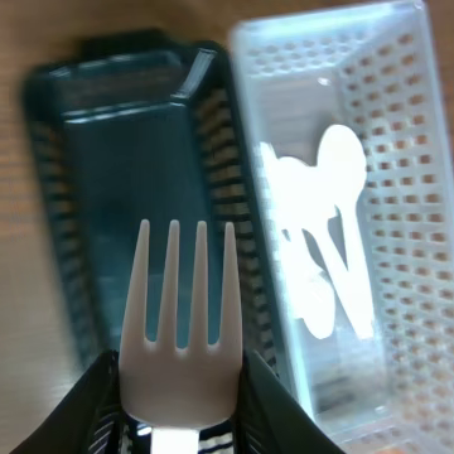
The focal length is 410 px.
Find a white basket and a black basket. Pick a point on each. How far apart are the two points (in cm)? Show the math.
White basket: pixel (334, 64), depth ≈ 32.6 cm
Black basket: pixel (133, 115), depth ≈ 31.5 cm
Offset in the image plane ≈ 16.6 cm
Depth offset = 32.6 - 31.5 = 1.1 cm
Distance = sqrt(offset in the image plane^2 + depth offset^2) = sqrt(16.6^2 + 1.1^2) = 16.6 cm
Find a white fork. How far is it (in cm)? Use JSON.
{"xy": [177, 380], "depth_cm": 8.4}
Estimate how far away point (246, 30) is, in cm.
23.9
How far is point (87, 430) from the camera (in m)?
0.062
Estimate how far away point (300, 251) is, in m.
0.338
